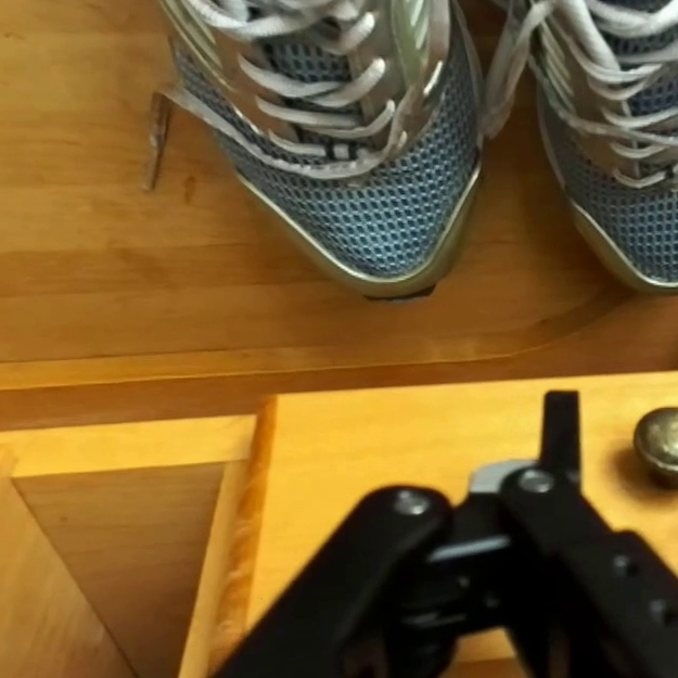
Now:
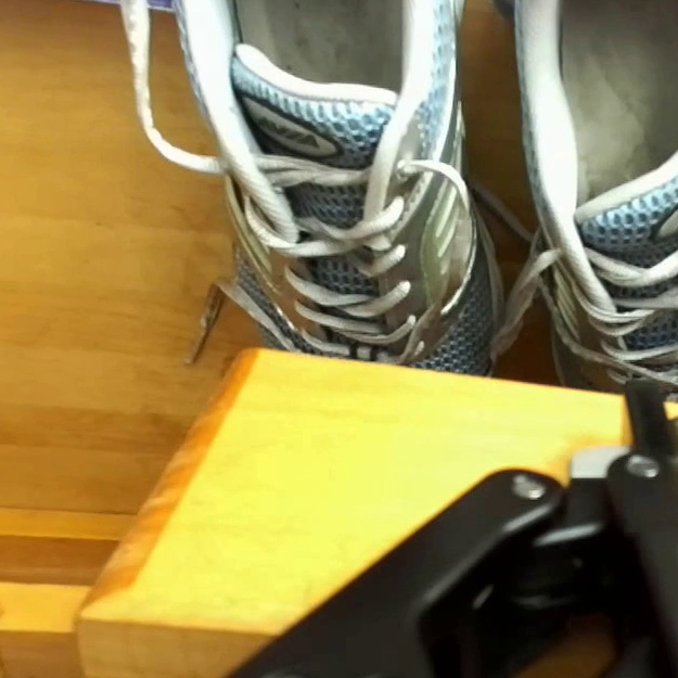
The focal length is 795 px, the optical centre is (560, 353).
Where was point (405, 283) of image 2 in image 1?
[378, 61]
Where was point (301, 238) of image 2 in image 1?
[251, 15]
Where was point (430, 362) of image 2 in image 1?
[415, 155]
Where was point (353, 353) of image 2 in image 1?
[329, 153]
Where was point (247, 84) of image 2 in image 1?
out of view
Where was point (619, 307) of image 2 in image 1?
[623, 64]
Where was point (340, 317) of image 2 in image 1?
[309, 111]
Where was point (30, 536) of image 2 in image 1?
[22, 388]
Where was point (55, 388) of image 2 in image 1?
[7, 232]
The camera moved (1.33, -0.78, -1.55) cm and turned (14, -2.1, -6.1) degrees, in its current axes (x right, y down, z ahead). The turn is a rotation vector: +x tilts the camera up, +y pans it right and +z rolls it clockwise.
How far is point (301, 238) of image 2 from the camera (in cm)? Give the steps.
Match in image 1: (251, 15)
Lens distortion: small
Without the rotation = (251, 15) rotated by (-14, 2.1, 6.1) degrees = (329, 203)
Disparity in y = 203 − 238 = -35 px
Pixels from centre = 203 − 353 = -150 px
Depth = (focal length × move down − pixels from centre × move ahead) ÷ disparity = (795 × (-0.78) − (-150) × (-1.55)) ÷ (-35) = (-620.1 − 232.5) ÷ (-35) = -852.6 ÷ (-35) = 24.4 cm
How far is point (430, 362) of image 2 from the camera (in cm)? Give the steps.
Match in image 1: (415, 155)
Lens distortion: small
Without the rotation = (415, 155) rotated by (-14, 2.1, 6.1) degrees = (460, 341)
Disparity in x = 460 − 430 = 30 px
Pixels from centre = 460 − 560 = -100 px
Depth = (focal length × move right − pixels from centre × move ahead) ÷ disparity = (795 × 1.33 − (-100) × (-1.55)) ÷ 30 = (1057.35 − 155) ÷ 30 = 902.35 ÷ 30 = 30.1 cm
